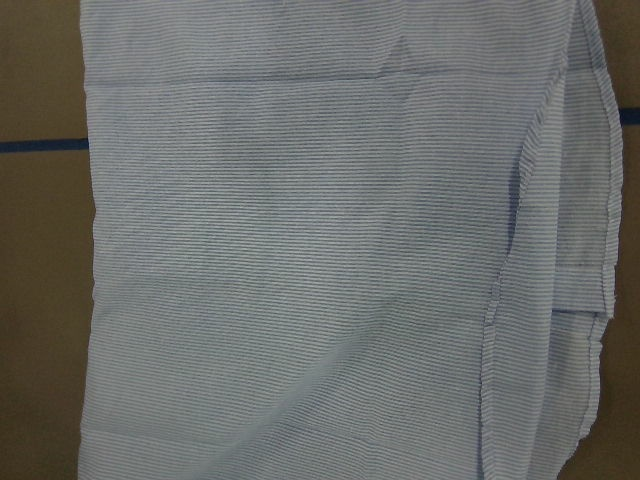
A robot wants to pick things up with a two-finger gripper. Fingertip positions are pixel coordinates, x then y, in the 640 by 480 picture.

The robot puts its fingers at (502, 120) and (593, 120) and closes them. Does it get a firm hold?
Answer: Yes

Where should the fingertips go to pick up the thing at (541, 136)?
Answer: [[511, 118], [583, 116]]

